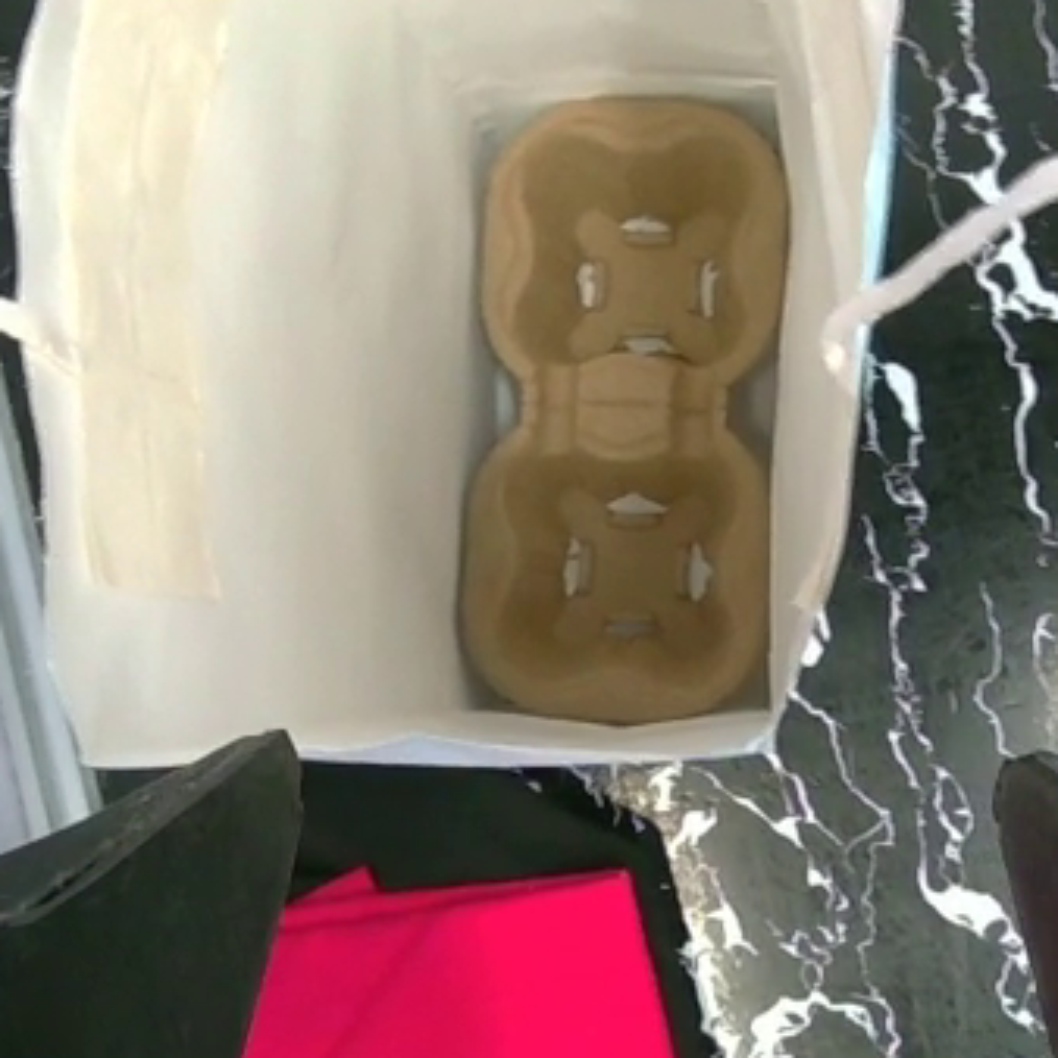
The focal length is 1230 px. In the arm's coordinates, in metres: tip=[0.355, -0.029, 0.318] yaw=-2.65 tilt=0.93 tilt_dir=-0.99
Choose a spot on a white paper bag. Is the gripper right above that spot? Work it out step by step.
White paper bag: pixel (289, 48)
Going straight down, the gripper lands at: (757, 719)
Offset right in the image ≈ -0.104 m
Offset up in the image ≈ 0.161 m
Image right, in the arm's axes = (cos(yaw), sin(yaw)) = (cos(-2.65), sin(-2.65)) = (-0.882, -0.472)
Image up, in the arm's axes = (-sin(yaw), cos(yaw)) = (0.472, -0.882)
Move = offset right × image right + offset up × image up = -0.104 × (-0.882, -0.472) + 0.161 × (0.472, -0.882) = (0.168, -0.093) m
Target = tip + move = (0.355, -0.029) + (0.168, -0.093) = (0.523, -0.122) m
Length of the move = √(0.168² + (-0.093)²) = 0.192 m
Lined up (within 0.02 m)? 0.192 ≥ 0.02, so no
